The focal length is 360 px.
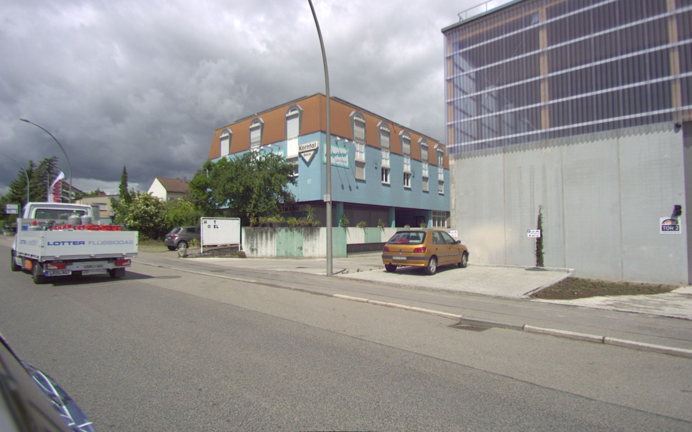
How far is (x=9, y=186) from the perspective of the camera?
5836cm

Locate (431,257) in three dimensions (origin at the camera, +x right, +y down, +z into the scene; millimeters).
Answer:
(2755, 1263, 10874)

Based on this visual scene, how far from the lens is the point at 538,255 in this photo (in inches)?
640

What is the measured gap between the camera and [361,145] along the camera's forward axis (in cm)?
2959

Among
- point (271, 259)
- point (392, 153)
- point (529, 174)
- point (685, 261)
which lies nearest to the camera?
point (685, 261)

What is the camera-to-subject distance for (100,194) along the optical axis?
77603 millimetres

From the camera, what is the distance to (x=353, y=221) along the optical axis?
33.1 meters

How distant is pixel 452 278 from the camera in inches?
412

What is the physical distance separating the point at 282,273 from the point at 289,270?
66.5 inches

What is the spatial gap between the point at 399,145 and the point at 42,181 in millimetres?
56208

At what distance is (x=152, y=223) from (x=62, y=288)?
1125 inches

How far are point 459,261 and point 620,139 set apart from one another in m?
8.62

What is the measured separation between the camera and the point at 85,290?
8.74 meters

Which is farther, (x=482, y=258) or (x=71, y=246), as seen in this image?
(x=482, y=258)

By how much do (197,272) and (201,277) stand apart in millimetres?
1383

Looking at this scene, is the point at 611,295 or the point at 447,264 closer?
the point at 611,295

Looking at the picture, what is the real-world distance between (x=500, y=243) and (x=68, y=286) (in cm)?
1677

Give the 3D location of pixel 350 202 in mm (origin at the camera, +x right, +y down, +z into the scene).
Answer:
(766, -908, 27888)

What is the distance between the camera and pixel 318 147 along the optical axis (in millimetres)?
25636

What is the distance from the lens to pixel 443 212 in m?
41.3

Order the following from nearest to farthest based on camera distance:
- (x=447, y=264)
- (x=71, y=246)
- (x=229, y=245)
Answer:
(x=71, y=246), (x=447, y=264), (x=229, y=245)

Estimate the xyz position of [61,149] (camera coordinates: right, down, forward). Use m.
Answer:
(-24.37, -5.57, 31.43)

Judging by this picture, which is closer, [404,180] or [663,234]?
[663,234]
